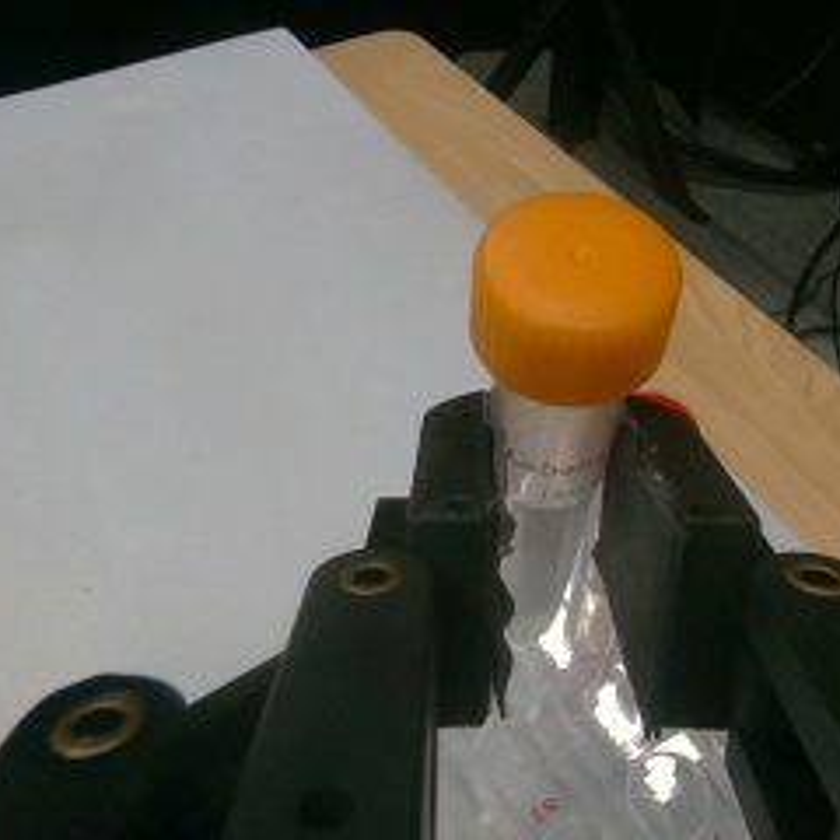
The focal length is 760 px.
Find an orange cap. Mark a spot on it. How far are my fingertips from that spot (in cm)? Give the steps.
Where the fingertips would meet: at (534, 477), depth ≈ 11.2 cm
Orange cap: at (575, 278), depth ≈ 6.2 cm
Ahead = object depth - fingertip depth = 6.2 - 11.2 = -5.0 cm
Right of the fingertips ≈ -0.1 cm
Down from the fingertips ≈ -2.0 cm
Total distance = sqrt(ahead^2 + right^2 + down^2) = sqrt((-5.0)^2 + (-0.1)^2 + (-2.0)^2) = 5.4 cm
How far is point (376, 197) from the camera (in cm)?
41.2
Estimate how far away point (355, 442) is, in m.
0.31
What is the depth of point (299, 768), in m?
0.05
